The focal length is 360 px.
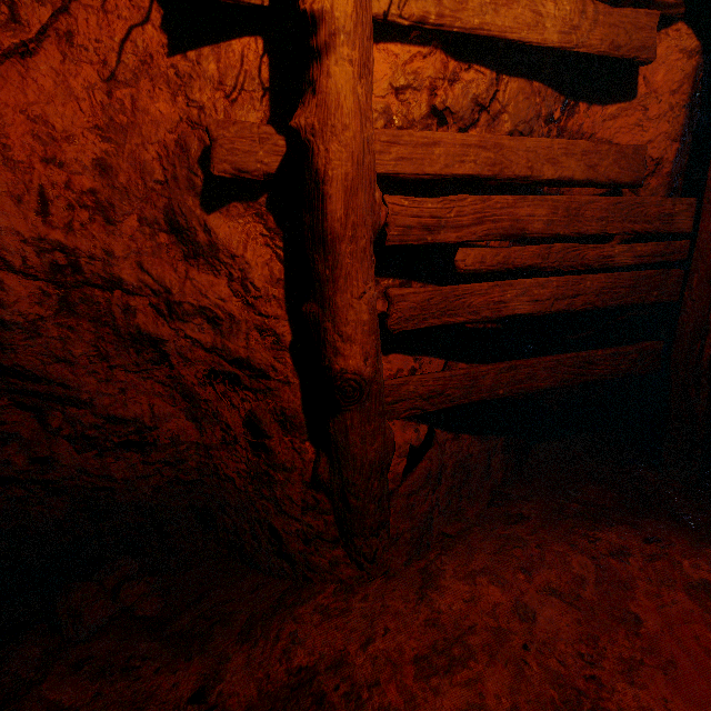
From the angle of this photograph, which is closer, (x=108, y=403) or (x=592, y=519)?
(x=108, y=403)

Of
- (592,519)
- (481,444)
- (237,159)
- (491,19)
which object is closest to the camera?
(237,159)

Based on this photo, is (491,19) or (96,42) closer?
(96,42)

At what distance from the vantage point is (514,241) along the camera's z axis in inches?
104

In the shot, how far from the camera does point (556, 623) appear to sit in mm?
1699

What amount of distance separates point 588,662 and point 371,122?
8.32 feet

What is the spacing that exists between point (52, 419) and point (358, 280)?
6.37ft

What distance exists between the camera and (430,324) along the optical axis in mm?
2109

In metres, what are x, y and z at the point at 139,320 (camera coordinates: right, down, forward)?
(-1.21, -0.20, 2.00)

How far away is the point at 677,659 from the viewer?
153 cm

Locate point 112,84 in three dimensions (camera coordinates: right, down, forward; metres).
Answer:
(-1.17, -1.31, 1.72)

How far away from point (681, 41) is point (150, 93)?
3.23 metres

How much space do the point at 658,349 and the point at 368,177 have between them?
103 inches

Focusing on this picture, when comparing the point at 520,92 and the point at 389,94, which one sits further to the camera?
the point at 520,92

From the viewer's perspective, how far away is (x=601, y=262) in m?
2.39

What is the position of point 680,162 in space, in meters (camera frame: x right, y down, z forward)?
(2.49, -1.48, 2.72)

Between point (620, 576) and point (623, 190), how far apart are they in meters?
2.65

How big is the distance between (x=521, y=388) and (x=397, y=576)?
4.58 feet

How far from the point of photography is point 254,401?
2045mm

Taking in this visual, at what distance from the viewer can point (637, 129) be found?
2.54 meters

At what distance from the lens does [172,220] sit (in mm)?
1847

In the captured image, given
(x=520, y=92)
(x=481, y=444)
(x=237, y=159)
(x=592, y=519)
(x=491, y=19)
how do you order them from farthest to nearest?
(x=481, y=444) → (x=592, y=519) → (x=520, y=92) → (x=491, y=19) → (x=237, y=159)

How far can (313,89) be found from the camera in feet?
4.61
